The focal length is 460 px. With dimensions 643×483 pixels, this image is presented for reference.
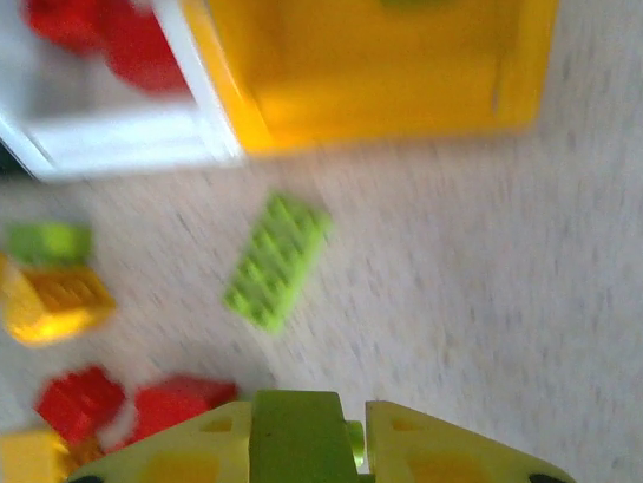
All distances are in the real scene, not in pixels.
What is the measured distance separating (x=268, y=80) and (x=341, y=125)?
46mm

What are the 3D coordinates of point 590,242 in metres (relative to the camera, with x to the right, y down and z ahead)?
(0.111, 0.001, 0.194)

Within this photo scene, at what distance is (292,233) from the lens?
21.8 centimetres

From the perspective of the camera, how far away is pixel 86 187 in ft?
0.87

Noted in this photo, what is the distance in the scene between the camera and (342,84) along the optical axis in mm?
178

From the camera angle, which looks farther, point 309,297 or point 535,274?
point 309,297

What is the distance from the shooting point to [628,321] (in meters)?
0.19

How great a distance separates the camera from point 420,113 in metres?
0.18

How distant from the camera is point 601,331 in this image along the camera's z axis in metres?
0.19

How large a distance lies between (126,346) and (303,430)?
0.667 ft

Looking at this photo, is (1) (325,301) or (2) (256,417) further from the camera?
(1) (325,301)

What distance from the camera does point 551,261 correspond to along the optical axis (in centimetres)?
19.7

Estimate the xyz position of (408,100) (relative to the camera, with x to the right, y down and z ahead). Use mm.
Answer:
(33, -53, 177)

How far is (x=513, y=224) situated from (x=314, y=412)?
0.15 m

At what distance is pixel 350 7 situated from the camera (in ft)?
0.73

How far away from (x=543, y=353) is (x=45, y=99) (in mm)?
272

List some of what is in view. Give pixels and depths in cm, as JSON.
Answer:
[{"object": "lime green brick", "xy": [295, 454], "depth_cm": 7.8}]

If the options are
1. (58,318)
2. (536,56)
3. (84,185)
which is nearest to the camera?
(536,56)
